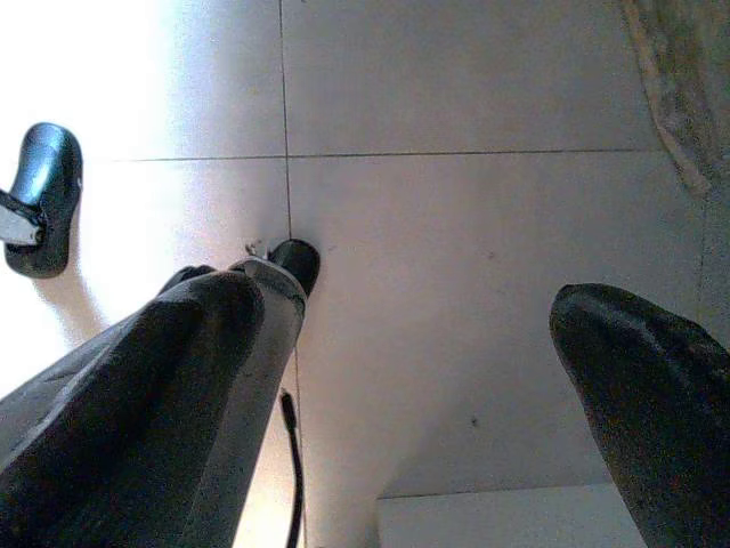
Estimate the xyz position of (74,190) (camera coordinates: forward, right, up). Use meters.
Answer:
(0.577, -0.364, 0.099)

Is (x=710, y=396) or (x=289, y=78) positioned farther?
(x=289, y=78)

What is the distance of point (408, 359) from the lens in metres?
0.64

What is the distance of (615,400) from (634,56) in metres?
0.69

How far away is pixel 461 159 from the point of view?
2.009ft

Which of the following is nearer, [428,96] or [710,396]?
[710,396]

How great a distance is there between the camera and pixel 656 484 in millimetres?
70

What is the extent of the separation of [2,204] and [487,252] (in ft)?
1.86

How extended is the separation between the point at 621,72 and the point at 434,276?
36.9cm

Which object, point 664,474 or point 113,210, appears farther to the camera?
point 113,210

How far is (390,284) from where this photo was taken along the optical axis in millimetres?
622

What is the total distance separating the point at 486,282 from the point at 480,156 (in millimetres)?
169

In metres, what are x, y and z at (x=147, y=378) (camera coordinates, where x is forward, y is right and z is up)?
(0.063, -0.030, -0.015)

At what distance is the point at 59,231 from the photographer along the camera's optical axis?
1.869ft

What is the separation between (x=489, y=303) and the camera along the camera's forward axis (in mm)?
632

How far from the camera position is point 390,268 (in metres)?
0.62

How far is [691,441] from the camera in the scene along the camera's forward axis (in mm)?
63

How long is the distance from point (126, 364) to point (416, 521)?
669 mm

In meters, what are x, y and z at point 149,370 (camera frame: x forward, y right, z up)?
(0.064, -0.030, -0.014)

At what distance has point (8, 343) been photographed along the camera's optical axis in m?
0.61

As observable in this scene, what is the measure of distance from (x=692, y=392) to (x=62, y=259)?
0.68 m
